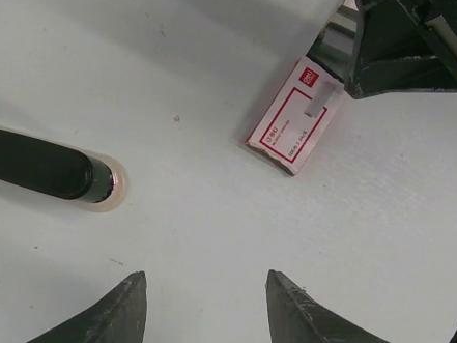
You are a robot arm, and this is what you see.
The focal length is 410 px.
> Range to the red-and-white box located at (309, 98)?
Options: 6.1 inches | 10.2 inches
10.2 inches
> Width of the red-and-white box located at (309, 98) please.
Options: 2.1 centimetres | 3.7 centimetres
3.7 centimetres
